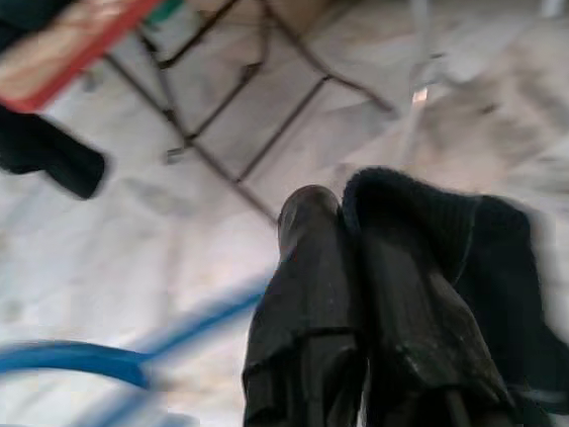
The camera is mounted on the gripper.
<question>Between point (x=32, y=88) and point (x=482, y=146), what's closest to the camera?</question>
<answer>point (x=32, y=88)</answer>
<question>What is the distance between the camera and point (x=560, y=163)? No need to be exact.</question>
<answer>84cm</answer>
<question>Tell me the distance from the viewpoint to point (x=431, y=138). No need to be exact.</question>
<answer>97cm</answer>
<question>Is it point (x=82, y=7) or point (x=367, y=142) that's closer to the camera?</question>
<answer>point (x=82, y=7)</answer>
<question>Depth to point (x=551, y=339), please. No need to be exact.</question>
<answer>15cm</answer>
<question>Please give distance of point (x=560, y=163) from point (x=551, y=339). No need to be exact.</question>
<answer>86cm</answer>
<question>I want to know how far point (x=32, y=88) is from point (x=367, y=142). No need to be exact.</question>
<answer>77cm</answer>
